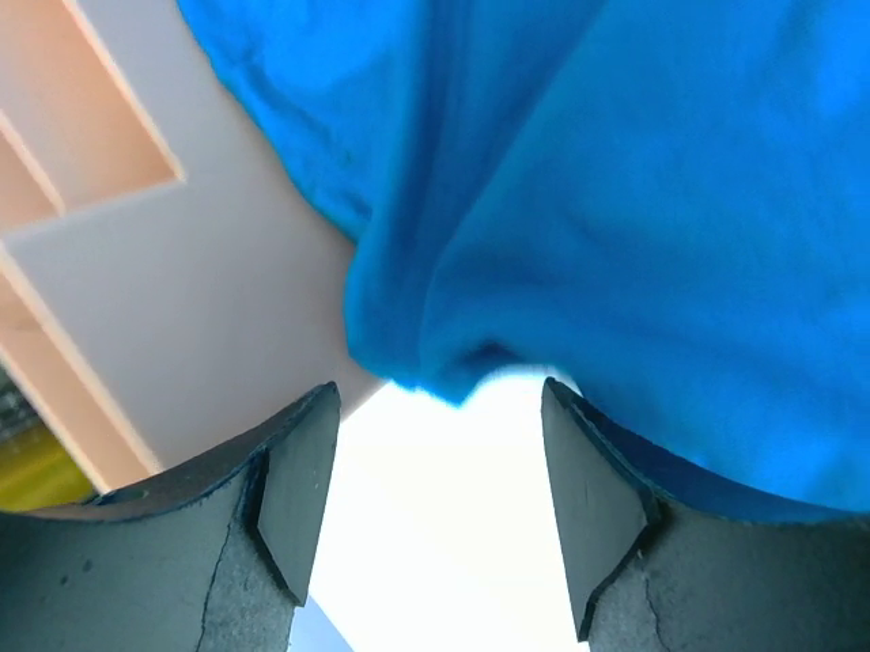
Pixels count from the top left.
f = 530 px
State whether the blue t-shirt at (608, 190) appears left or right of the gripper. right
Measured only along the gripper's pointing direction, how far away from the fingertips is the blue t-shirt, in centimetres? Leave out the unit. 1.4
